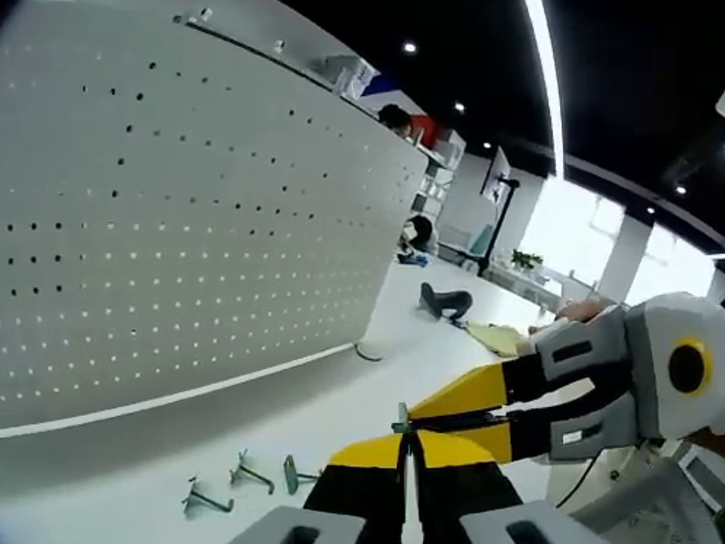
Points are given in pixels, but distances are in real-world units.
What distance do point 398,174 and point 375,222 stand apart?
0.08 metres

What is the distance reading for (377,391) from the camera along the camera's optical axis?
0.46m

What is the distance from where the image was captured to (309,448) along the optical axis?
1.009 feet

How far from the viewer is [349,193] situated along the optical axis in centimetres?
39.9

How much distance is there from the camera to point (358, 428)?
0.36 meters

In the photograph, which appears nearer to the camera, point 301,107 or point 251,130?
point 251,130

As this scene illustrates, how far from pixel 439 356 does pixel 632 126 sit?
377.2cm

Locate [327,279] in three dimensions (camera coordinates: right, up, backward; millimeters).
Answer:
(-50, -10, -440)

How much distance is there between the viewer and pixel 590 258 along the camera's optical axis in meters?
4.34

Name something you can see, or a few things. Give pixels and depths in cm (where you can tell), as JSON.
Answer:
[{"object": "white table", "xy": [105, 479]}, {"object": "mounting plate", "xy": [149, 223], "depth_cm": 21.8}, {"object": "small green hook assembly", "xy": [403, 422]}]

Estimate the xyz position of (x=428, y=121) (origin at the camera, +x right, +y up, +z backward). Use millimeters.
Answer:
(974, 2411, -4428)

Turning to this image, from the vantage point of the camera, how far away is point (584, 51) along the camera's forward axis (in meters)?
1.67

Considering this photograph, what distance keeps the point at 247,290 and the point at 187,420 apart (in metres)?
0.17

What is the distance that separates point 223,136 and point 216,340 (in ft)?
0.72

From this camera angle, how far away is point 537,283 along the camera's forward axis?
305.7 centimetres

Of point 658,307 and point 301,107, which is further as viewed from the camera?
point 301,107

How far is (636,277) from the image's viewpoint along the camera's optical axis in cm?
382.5
